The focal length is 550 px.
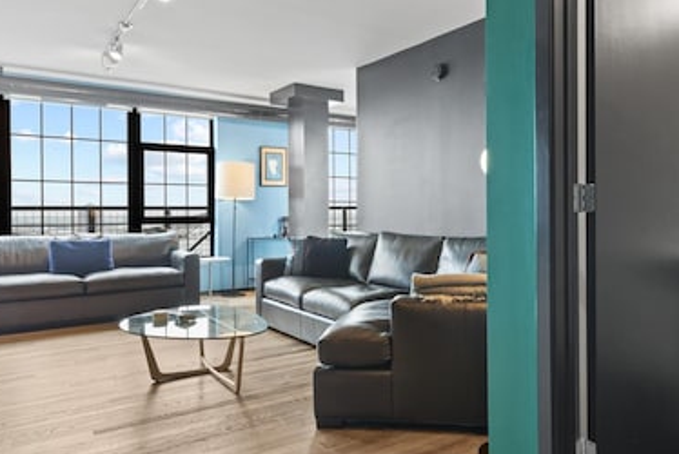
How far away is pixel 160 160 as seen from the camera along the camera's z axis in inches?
282

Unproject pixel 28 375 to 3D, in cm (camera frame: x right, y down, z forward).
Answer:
(-207, 98, 387)

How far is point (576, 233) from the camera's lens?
173 cm

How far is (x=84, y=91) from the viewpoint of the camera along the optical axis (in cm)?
600

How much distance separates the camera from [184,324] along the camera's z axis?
3.54m

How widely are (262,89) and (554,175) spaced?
556 centimetres

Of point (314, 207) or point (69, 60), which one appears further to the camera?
point (314, 207)

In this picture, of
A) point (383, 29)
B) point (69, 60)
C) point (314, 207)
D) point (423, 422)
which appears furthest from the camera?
point (314, 207)

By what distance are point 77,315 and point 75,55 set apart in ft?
7.99

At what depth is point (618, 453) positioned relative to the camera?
5.94ft

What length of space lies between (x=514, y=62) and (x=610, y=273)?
79 centimetres

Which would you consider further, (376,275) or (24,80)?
(24,80)

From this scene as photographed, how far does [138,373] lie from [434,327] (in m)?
2.21

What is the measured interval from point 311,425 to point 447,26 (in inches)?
128

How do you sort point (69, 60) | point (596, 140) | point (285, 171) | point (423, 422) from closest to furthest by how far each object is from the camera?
point (596, 140)
point (423, 422)
point (69, 60)
point (285, 171)

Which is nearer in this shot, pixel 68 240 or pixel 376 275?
pixel 376 275

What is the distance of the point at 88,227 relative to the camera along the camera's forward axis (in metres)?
6.80

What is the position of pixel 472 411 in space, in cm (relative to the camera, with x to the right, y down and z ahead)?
(66, 90, 268)

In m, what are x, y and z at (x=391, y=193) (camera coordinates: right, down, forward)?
(0.53, -0.34, 5.46)

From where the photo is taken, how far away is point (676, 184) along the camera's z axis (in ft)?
6.52

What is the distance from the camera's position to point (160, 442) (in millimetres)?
2727

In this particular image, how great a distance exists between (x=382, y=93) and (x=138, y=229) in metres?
3.61

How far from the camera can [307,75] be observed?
6092 millimetres
